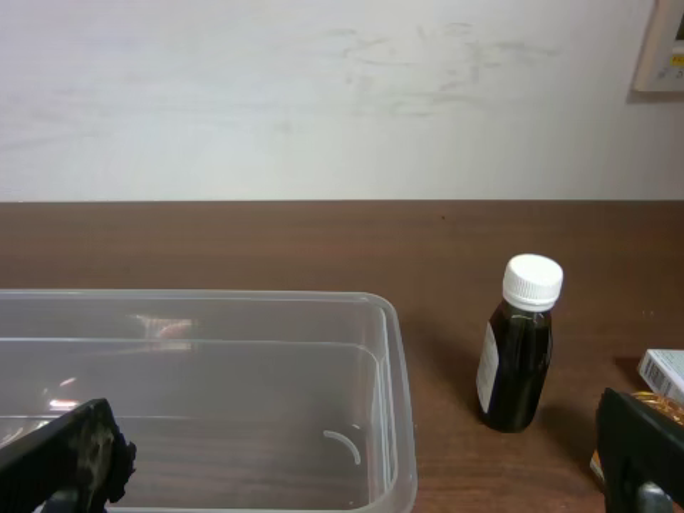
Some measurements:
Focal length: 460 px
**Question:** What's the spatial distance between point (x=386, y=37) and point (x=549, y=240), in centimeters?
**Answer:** About 30.2 cm, straight-line.

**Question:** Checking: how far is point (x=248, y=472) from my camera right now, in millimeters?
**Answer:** Its depth is about 280 mm.

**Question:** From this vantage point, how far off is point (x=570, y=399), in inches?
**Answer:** About 12.8 in from the camera.

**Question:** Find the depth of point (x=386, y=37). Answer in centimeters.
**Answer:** Roughly 54.0 cm.

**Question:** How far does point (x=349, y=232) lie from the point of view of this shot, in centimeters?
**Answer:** About 55.7 cm from the camera.

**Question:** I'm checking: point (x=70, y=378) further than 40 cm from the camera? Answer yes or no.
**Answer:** no

